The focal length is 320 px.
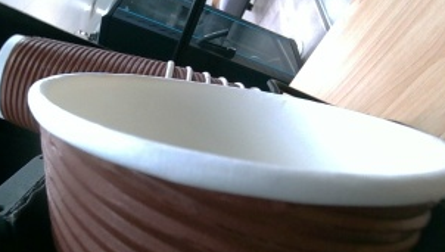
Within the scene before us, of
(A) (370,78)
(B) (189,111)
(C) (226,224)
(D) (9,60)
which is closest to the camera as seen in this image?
(C) (226,224)

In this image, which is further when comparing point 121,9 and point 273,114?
point 121,9

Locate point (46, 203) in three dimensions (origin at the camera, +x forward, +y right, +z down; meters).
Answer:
(0.069, -0.041, 0.018)

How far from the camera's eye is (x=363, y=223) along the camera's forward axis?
0.051 m

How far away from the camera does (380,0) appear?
1.269 feet

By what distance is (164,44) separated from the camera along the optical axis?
4.935 ft

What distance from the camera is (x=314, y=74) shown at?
0.472 metres

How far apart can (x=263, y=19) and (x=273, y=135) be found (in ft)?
10.501

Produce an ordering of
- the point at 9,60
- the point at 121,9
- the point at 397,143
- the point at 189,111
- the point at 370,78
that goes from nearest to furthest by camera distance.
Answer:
the point at 397,143
the point at 189,111
the point at 9,60
the point at 370,78
the point at 121,9

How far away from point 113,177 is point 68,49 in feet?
0.630

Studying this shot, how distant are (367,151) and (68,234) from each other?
8.6 cm

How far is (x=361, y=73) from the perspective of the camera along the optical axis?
14.61 inches

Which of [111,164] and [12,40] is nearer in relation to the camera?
[111,164]

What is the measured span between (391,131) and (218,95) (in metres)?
0.076

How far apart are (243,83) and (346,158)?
1.497 metres

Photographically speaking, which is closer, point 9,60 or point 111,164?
point 111,164

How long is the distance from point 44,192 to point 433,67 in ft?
1.017

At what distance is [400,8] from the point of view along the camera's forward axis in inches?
13.80

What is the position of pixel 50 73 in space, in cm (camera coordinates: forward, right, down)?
(19.6, -11.0, -3.4)

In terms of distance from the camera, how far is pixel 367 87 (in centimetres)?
35.4

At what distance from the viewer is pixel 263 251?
48 millimetres

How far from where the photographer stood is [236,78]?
1567 mm

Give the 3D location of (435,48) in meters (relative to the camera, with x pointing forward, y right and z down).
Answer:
(0.292, 0.177, -0.065)
